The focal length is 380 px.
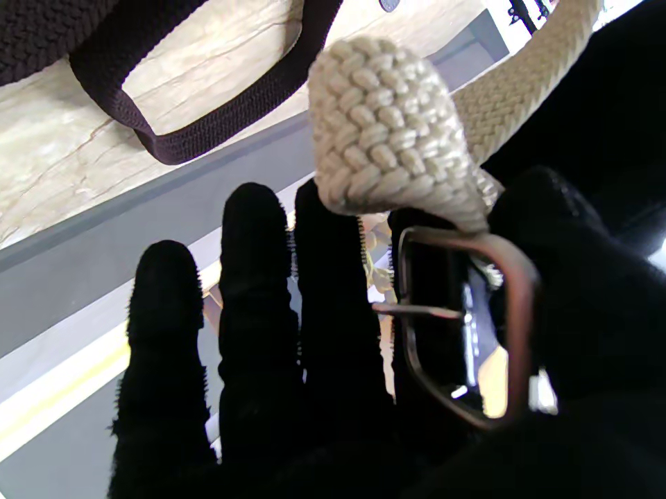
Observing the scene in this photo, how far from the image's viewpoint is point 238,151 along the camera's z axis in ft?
1.650

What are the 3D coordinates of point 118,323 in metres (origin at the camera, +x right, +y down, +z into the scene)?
(-0.204, 0.070, 0.361)

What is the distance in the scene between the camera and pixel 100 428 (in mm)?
324

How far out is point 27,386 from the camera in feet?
1.031

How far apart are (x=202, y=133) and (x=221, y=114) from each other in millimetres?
27

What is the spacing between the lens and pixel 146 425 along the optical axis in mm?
96

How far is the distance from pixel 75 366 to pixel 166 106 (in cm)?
23.9

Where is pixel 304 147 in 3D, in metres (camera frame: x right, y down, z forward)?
(-0.042, -0.149, 0.557)

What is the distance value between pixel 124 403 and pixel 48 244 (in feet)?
1.131

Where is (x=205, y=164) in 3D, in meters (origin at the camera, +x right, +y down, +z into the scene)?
(-0.159, -0.106, 0.474)

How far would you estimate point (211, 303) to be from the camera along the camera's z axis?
1.330ft

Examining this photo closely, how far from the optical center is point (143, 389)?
0.330ft

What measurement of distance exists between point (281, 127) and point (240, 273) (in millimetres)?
489

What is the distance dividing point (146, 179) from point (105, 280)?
12.1 cm

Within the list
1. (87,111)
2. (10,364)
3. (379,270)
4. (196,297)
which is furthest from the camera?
(379,270)

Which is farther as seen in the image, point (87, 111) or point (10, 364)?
point (10, 364)

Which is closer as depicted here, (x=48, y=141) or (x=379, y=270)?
(x=48, y=141)

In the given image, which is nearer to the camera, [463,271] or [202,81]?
[463,271]

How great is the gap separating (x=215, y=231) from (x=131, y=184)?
0.100 metres

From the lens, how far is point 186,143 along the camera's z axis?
357 mm

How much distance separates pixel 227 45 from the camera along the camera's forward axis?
0.277 m

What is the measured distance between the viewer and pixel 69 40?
142mm

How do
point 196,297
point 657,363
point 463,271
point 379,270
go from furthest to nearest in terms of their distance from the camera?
point 379,270 > point 196,297 > point 463,271 > point 657,363
